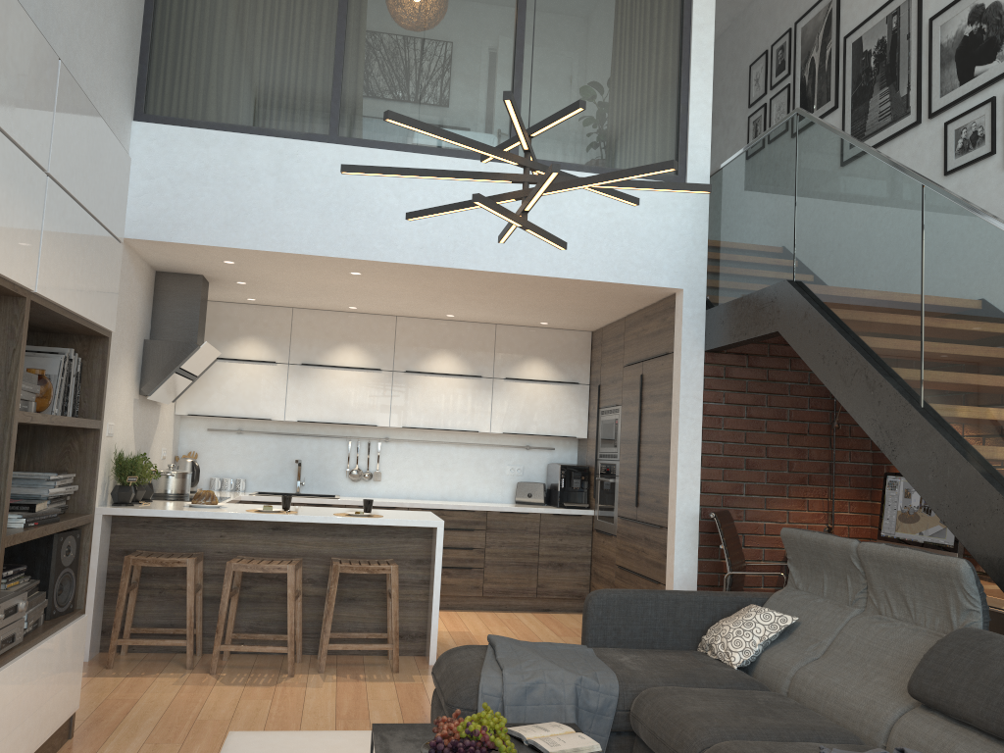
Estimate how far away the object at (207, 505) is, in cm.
536.1
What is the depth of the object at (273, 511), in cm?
526.1
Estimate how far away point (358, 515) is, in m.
5.321
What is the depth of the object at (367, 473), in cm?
751.3
